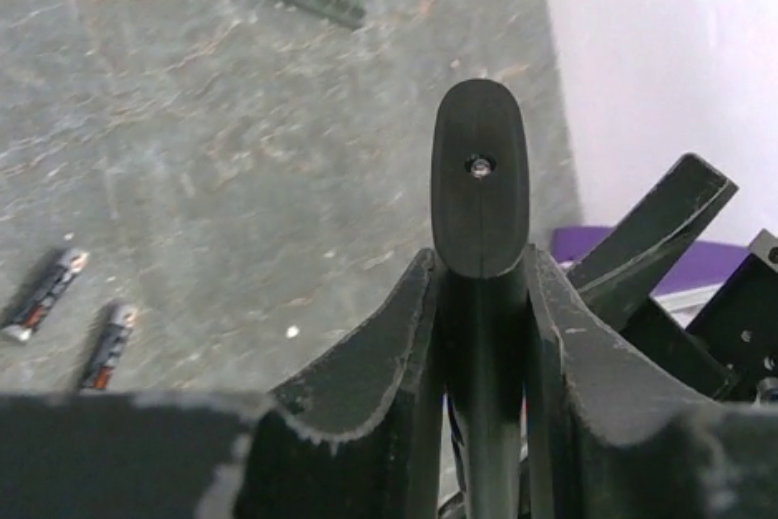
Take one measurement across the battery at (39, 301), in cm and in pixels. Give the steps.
Real size ≈ 4.1 cm
Endpoints: (12, 337), (80, 249)
Size in pixels = √((80 - 12)² + (337 - 249)²) = 111 px
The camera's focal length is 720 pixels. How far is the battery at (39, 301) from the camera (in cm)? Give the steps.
Depth = focal length · real size / size in pixels = 720 · 4.1 / 111 = 26.6 cm
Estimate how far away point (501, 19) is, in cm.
70.5
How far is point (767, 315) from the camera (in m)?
0.24
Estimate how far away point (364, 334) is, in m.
0.10
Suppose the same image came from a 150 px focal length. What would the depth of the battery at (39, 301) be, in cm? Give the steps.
Depth = focal length · real size / size in pixels = 150 · 4.1 / 111 = 5.5 cm
